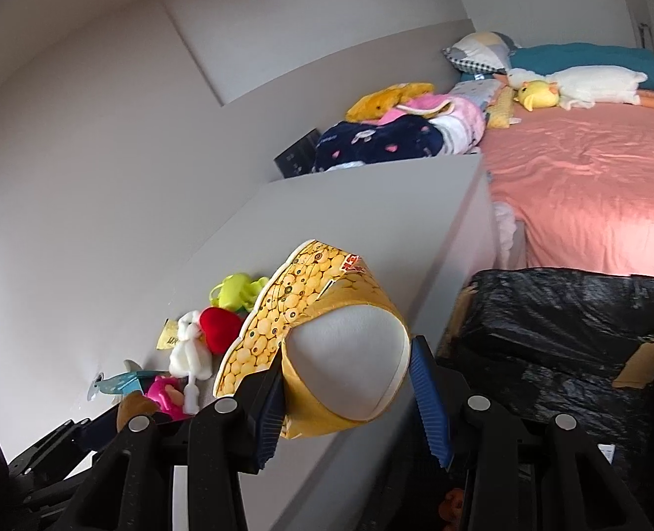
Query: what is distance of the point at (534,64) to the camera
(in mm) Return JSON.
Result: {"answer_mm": 1060}
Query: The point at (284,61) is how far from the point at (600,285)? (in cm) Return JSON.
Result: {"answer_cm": 83.1}
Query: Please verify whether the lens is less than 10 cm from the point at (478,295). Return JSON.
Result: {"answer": false}
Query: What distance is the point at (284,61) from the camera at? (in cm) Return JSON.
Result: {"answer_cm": 67.2}
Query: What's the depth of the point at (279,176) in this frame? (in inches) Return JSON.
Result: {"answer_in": 28.3}
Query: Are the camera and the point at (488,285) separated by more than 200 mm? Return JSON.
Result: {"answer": true}
